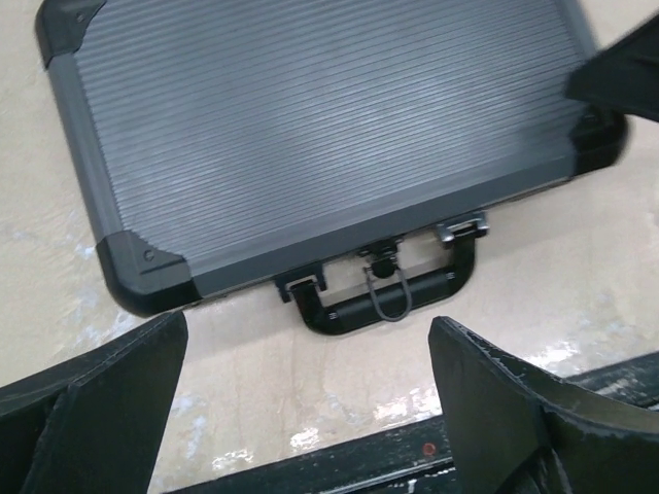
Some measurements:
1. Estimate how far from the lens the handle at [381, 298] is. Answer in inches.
Approximately 13.3 inches.
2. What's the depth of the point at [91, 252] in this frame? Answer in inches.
Approximately 13.8 inches.
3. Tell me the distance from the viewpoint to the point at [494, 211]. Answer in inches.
Approximately 14.5 inches.
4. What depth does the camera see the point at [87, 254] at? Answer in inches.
Approximately 13.8 inches.
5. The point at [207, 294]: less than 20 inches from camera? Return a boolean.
True
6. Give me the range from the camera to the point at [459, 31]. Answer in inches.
Approximately 10.8 inches.
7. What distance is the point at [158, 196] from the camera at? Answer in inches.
Approximately 10.1 inches.
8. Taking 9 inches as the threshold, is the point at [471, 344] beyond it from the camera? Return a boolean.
False
